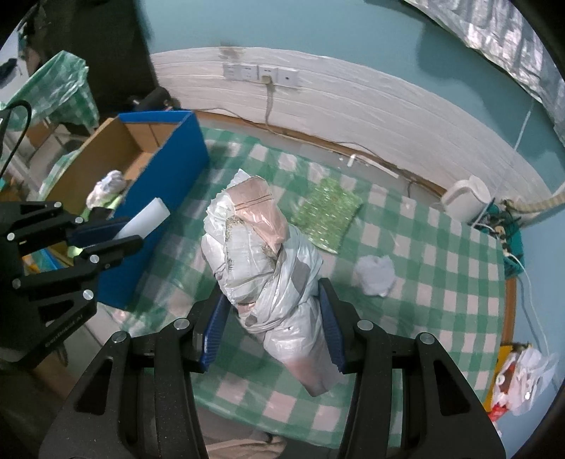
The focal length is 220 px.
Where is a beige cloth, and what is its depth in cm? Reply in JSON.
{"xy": [251, 198], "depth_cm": 9.6}
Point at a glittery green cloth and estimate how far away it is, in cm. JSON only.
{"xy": [326, 214], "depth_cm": 31.6}
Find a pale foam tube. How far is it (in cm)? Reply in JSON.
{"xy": [155, 212], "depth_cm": 15.3}
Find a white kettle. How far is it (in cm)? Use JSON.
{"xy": [459, 203], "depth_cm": 57.2}
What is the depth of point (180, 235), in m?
0.30
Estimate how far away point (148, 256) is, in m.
0.29
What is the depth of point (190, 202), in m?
0.34
